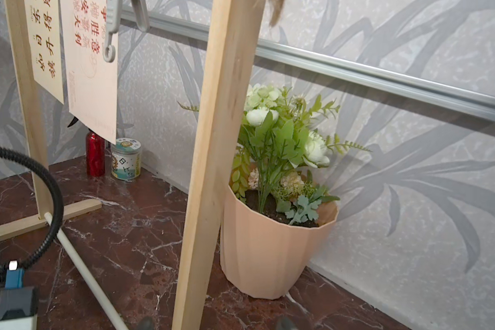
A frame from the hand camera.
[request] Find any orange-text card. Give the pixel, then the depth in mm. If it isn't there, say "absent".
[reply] <90, 69>, 268 millimeters
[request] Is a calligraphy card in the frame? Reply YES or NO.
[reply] YES.
